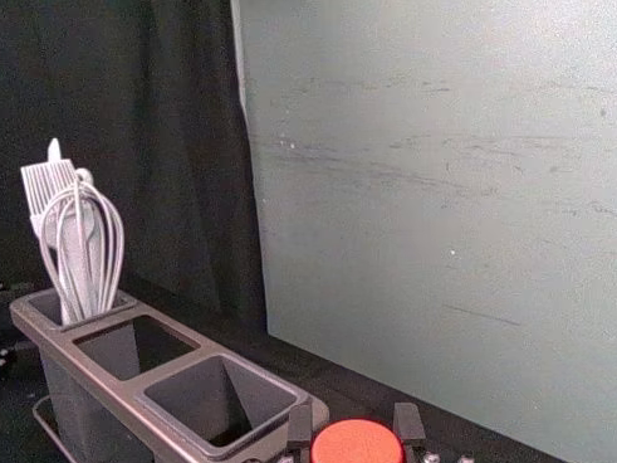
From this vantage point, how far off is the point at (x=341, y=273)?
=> roughly 902 mm
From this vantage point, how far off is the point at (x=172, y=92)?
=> roughly 895 mm
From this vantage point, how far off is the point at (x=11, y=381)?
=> roughly 522 mm
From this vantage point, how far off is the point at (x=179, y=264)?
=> roughly 1012 mm
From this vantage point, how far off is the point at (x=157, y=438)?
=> roughly 196 mm
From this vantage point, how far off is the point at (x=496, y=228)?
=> roughly 683 mm
